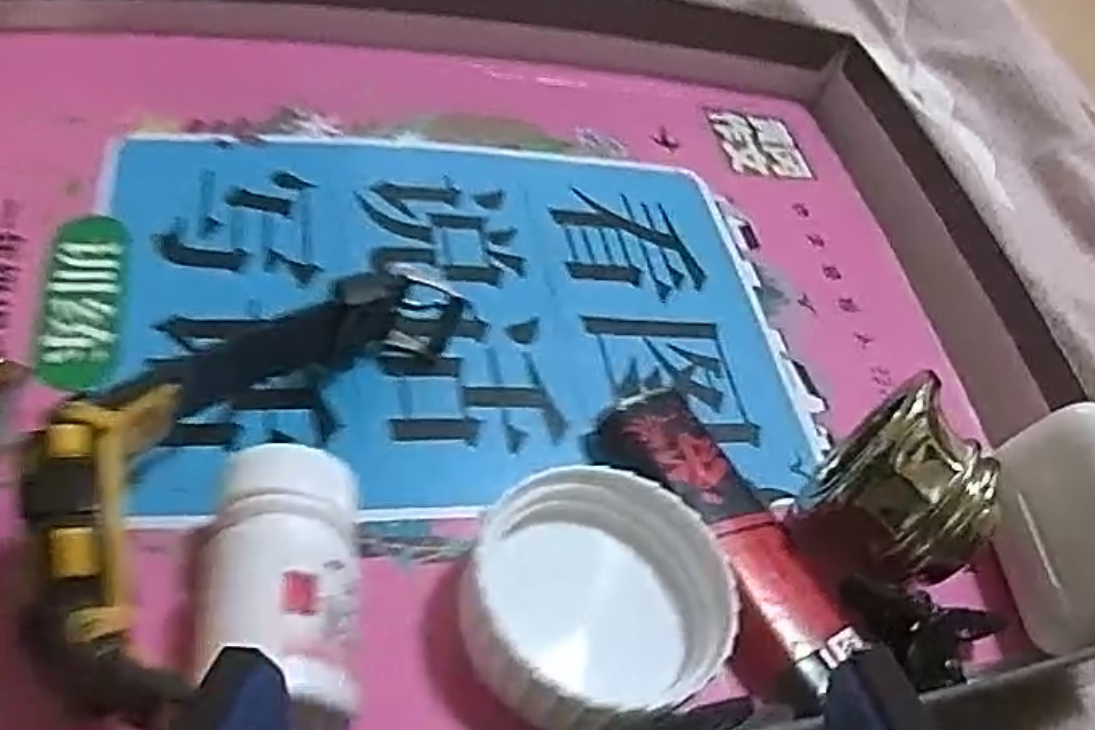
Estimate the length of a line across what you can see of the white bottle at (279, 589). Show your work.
Real size ≈ 2.5 cm
Opposite edges: (201, 588), (356, 591)
Size in the image = √((356 − 201)² + (591 − 588)²) = 155 px
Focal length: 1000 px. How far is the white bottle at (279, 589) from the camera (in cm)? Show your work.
Distance from the camera = focal length × real size / size in the image = 1000 × 2.5 / 155 = 16.1 cm
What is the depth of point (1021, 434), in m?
0.228
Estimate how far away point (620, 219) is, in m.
0.265
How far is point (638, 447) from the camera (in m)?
0.206
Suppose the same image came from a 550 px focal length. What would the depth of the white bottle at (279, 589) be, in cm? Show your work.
Distance from the camera = focal length × real size / size in the image = 550 × 2.5 / 155 = 8.9 cm
